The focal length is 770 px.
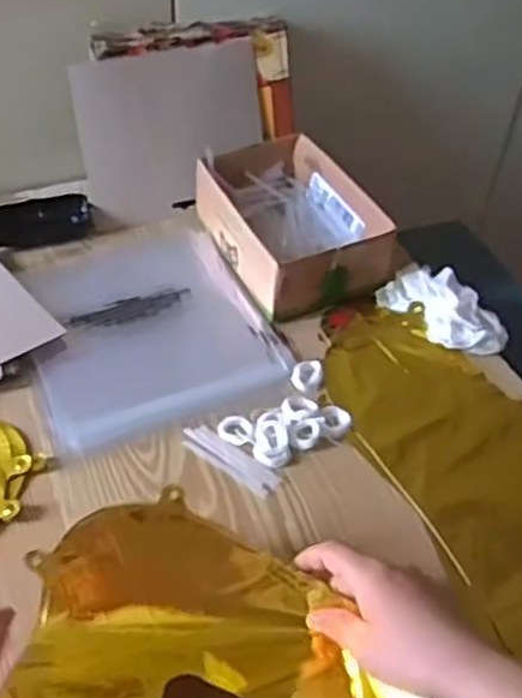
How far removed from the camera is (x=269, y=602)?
0.478 m

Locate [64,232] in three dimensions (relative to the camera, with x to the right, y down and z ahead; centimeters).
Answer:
(-20.8, -12.2, 79.1)

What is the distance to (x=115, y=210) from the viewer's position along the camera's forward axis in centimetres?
80.4

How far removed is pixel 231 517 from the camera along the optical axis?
56.8 cm

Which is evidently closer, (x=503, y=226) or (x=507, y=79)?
(x=507, y=79)

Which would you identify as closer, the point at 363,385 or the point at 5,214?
the point at 363,385

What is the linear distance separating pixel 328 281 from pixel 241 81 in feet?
0.847

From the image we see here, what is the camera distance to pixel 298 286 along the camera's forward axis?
69.2cm

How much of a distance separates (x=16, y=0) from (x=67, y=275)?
0.264m

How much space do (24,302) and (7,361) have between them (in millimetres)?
71

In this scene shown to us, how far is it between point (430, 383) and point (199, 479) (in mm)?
219

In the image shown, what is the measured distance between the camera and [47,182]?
82.9 cm

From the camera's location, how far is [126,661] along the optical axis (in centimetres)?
47.0

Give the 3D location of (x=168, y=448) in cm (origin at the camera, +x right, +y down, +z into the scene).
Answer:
(-7.5, 8.0, 61.0)

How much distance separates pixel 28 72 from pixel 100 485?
1.438ft

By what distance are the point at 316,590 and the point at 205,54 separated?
0.548 metres

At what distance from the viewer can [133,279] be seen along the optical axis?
29.76 inches

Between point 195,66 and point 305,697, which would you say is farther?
point 195,66

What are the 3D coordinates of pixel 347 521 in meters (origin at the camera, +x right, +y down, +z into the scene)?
(0.063, 0.128, 0.575)

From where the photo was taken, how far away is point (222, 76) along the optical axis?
2.619 ft

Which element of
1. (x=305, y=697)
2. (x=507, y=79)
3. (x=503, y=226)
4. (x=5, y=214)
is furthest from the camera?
(x=503, y=226)

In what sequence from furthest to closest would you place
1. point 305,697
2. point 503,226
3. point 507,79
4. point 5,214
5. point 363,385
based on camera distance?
point 503,226, point 507,79, point 5,214, point 363,385, point 305,697

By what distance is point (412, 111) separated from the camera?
3.374ft
